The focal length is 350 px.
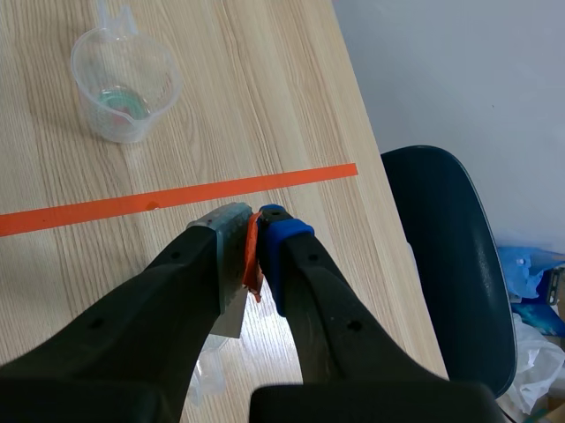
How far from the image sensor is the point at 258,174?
0.461 m

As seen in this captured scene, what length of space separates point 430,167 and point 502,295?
245 mm

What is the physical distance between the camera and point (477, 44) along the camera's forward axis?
34.69 inches

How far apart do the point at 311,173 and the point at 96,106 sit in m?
0.293

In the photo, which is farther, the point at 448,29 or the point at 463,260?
the point at 448,29

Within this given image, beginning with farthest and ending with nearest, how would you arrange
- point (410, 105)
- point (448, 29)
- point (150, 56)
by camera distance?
1. point (410, 105)
2. point (448, 29)
3. point (150, 56)

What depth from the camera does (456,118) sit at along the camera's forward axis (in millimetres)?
1118

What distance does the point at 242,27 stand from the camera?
0.500 meters

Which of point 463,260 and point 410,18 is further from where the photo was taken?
point 410,18

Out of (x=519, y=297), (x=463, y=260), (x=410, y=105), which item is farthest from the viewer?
(x=519, y=297)

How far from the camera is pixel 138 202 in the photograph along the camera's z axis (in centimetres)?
37.6

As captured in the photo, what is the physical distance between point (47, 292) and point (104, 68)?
250 mm

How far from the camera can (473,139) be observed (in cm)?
118.3

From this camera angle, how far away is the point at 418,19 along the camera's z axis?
0.868m

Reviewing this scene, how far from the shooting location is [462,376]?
0.578 meters

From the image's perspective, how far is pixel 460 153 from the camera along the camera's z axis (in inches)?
49.90

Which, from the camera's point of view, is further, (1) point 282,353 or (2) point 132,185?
(1) point 282,353

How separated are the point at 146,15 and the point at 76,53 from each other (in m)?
0.162

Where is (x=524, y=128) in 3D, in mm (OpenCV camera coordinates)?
(745, -256, 1072)

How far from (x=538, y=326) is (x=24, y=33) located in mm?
2280

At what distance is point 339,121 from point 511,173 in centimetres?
104.1

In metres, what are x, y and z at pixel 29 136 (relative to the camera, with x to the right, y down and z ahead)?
(-0.256, -0.073, 0.338)

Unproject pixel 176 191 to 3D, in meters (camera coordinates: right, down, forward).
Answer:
(-0.130, -0.021, 0.400)
